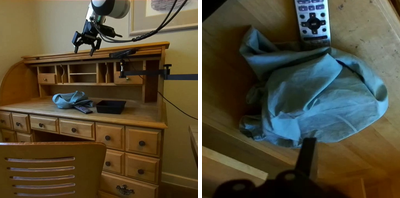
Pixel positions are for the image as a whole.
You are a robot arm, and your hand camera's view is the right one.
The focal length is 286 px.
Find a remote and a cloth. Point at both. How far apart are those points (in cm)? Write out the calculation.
Remote: pixel (313, 6), depth ~ 44.0 cm
Cloth: pixel (324, 96), depth ~ 48.0 cm
Difference across the image ~ 13.6 cm
Depth difference = 48.0 - 44.0 = 4.0 cm
Straight-line distance = sqrt(difference across the image**2 + depth difference**2) = sqrt(13.6**2 + 4.0**2) = 14.2 cm
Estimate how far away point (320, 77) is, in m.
0.473
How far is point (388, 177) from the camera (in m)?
1.055
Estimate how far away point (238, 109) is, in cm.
64.4
